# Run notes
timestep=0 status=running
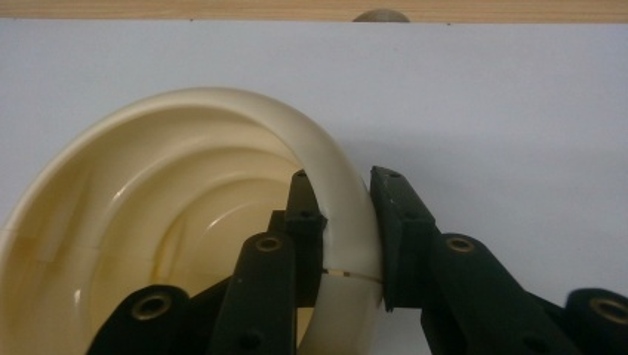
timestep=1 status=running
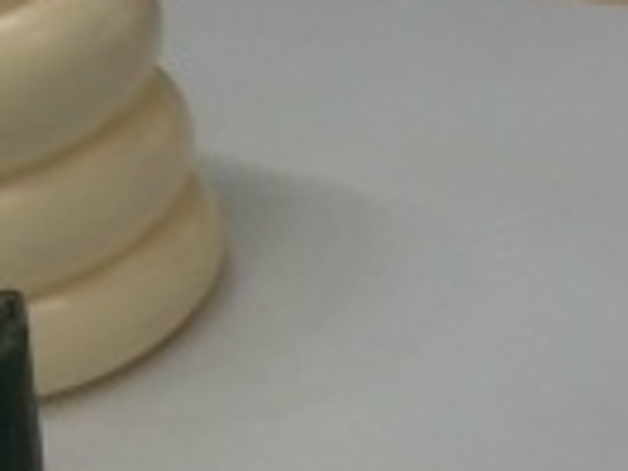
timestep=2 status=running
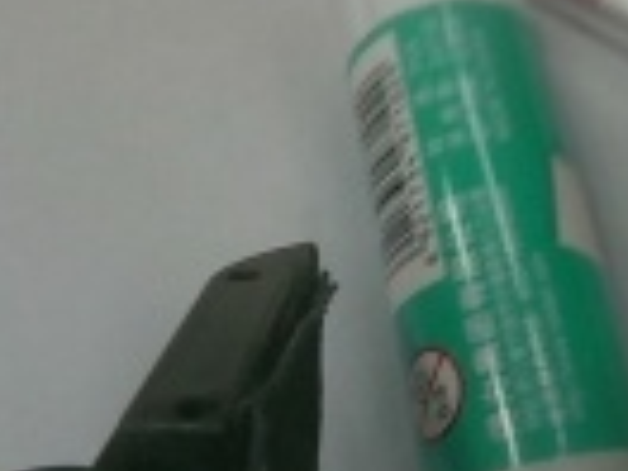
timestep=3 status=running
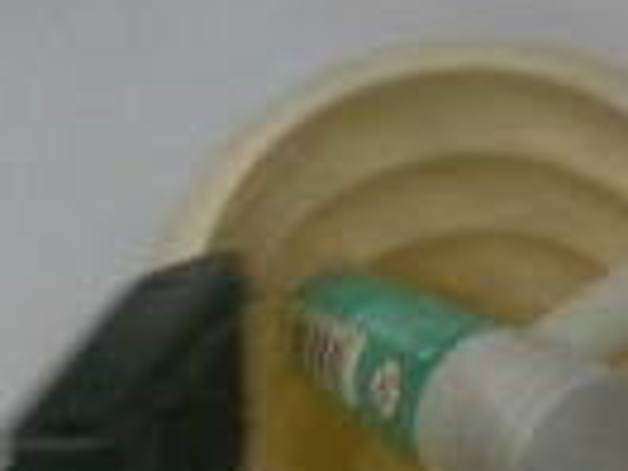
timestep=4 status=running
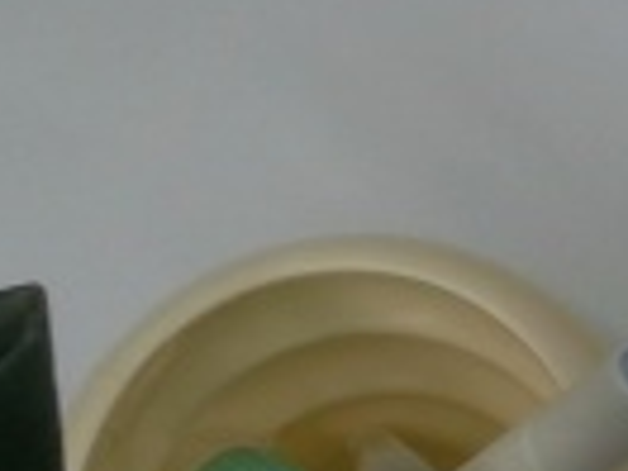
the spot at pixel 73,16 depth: 355mm
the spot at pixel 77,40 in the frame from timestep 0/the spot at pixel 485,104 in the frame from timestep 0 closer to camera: the spot at pixel 485,104 in the frame from timestep 0
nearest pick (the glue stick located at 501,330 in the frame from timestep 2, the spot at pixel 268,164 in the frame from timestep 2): the glue stick located at 501,330 in the frame from timestep 2
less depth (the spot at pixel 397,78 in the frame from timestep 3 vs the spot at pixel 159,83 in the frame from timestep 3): the spot at pixel 397,78 in the frame from timestep 3
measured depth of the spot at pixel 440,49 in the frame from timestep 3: 164mm
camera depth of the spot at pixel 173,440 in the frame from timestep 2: 70mm
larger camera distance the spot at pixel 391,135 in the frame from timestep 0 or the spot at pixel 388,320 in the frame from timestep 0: the spot at pixel 391,135 in the frame from timestep 0
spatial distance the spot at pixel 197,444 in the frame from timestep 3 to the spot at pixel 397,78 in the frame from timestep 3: 94mm
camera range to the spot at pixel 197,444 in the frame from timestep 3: 82mm
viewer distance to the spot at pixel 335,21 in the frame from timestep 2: 155mm
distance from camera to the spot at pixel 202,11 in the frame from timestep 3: 304mm
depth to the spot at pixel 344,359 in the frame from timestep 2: 133mm
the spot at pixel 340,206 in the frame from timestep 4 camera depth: 296mm
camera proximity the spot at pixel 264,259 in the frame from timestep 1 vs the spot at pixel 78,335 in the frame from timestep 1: the spot at pixel 78,335 in the frame from timestep 1
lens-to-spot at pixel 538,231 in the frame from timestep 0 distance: 155mm
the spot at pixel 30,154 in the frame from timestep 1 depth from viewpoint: 245mm
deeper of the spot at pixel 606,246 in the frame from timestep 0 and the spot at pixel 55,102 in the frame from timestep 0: the spot at pixel 55,102 in the frame from timestep 0
